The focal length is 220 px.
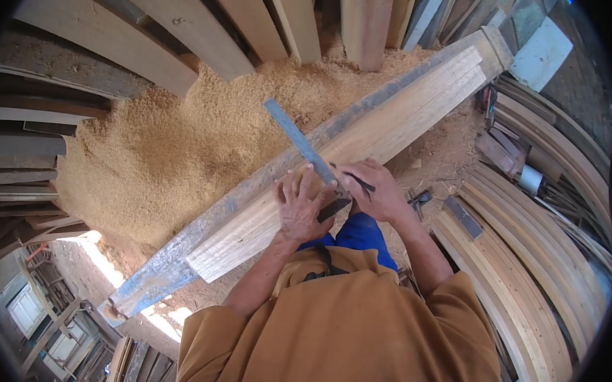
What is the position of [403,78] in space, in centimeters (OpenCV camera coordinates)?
(28.4, -32.1, 51.9)

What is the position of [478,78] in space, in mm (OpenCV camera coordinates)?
(501, -317, 409)

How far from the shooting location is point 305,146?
0.48 metres

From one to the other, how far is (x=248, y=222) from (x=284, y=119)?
0.26 metres

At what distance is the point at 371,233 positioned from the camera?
70.5 cm

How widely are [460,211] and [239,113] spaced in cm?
137.8

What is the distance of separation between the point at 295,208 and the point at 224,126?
51.2cm

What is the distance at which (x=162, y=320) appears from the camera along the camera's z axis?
1708 millimetres

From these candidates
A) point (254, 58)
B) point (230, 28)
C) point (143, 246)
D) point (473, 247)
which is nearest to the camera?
point (230, 28)

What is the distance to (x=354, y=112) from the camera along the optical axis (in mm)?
557

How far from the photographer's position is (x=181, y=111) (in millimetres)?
685

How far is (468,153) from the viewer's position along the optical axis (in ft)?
3.78

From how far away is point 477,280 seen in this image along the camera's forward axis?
870 mm

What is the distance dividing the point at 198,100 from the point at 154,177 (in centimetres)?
32.7

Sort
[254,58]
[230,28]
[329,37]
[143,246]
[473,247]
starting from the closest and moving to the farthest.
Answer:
1. [230,28]
2. [254,58]
3. [329,37]
4. [473,247]
5. [143,246]

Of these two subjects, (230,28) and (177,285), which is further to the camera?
(177,285)

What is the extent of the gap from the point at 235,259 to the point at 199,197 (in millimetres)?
349

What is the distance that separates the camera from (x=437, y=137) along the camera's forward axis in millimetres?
1137

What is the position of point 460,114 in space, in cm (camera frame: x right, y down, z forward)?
(98.7, -48.0, 105.2)

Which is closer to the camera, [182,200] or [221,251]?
[221,251]

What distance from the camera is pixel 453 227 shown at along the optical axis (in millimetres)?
1139

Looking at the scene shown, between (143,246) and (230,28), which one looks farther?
(143,246)

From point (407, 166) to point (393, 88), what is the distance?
0.77m
